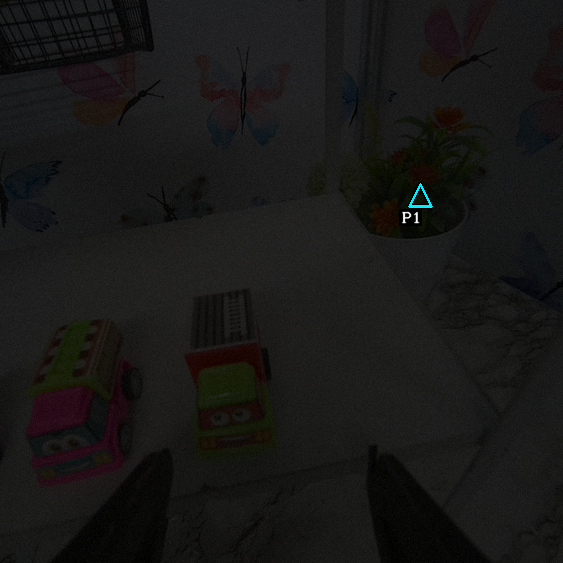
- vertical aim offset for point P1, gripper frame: up: 3 cm
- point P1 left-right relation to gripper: right
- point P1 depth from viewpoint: 28 cm
